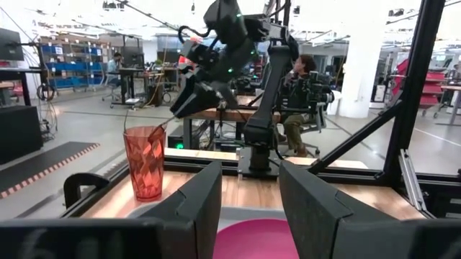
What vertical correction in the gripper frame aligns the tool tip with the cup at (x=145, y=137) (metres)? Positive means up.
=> -0.123
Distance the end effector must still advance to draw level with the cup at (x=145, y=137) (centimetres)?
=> 35.6
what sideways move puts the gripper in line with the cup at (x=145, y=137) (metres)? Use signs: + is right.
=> -0.193
